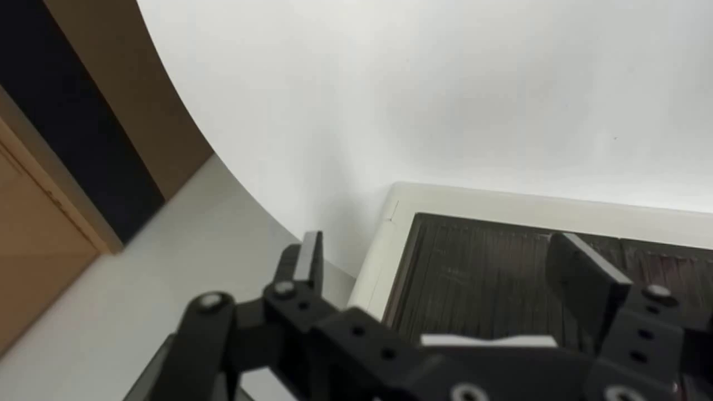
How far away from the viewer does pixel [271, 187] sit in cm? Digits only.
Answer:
62.2
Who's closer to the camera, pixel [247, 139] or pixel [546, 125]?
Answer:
pixel [546, 125]
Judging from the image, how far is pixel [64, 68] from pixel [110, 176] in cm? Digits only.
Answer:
25.0
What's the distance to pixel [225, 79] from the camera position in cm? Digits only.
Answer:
50.5
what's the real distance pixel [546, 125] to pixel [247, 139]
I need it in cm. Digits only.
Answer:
37.7
